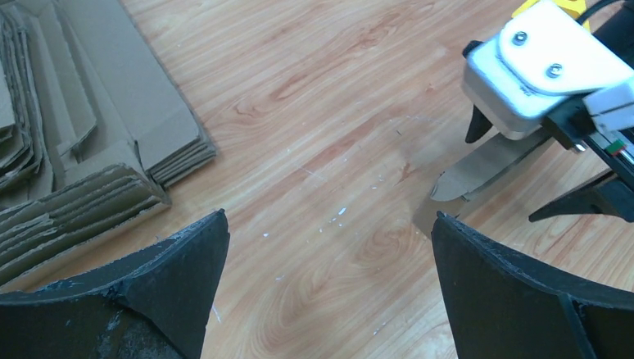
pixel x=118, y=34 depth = 391 millimeters
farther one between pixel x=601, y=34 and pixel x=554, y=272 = pixel x=601, y=34
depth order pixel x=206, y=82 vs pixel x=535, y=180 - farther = pixel x=206, y=82
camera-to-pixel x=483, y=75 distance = 149 millimeters
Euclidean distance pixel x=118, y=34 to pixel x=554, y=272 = 449 millimeters
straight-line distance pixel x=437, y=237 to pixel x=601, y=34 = 158 millimeters
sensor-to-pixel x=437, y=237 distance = 142 millimeters
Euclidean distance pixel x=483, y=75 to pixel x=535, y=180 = 230 millimeters
